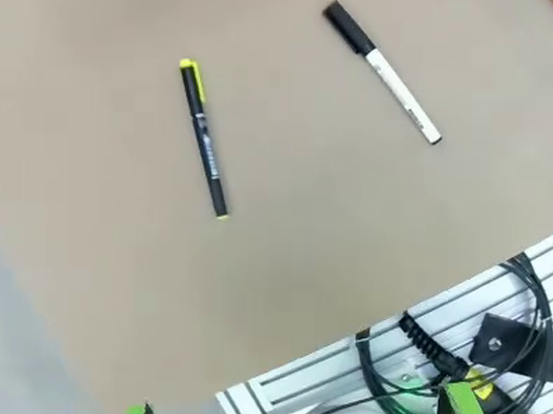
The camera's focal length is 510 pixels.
Q1. How far is the marker seen at [380, 70] located from the point at [431, 411]? Reply in plain English.
A1. 0.403 m

